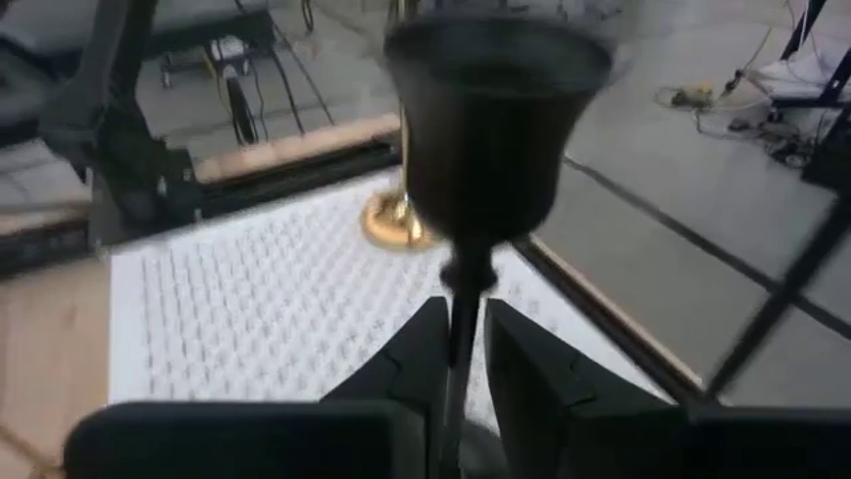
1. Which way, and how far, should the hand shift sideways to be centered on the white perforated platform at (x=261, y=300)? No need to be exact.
11 cm left
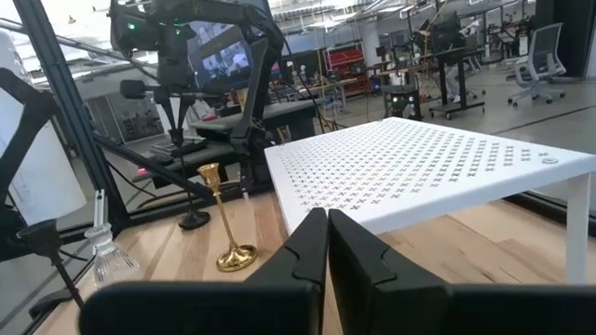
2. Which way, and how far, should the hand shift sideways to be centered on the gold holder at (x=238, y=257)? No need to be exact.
10 cm left
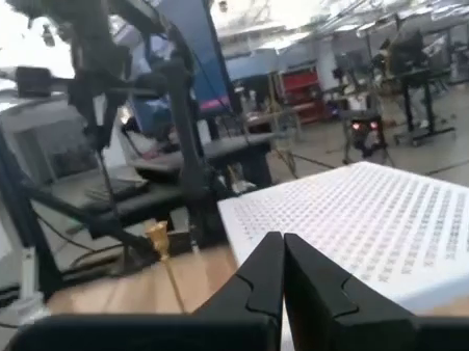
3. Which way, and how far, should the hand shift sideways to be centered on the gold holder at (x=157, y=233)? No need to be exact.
13 cm left
